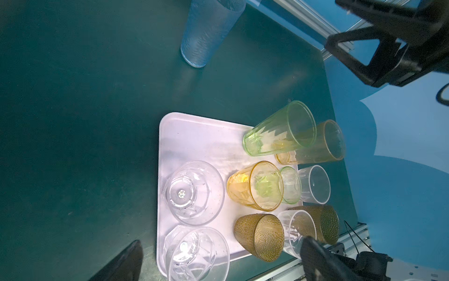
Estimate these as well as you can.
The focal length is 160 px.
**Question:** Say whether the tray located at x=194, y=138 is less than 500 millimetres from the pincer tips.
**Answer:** Yes.

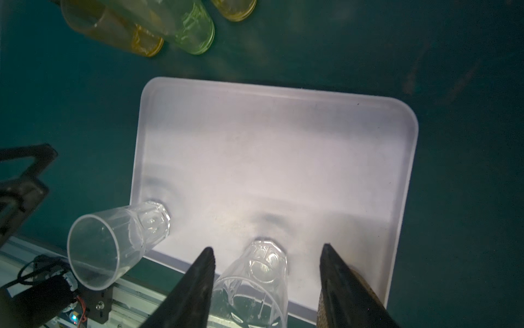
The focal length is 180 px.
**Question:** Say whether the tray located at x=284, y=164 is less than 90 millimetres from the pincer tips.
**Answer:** No.

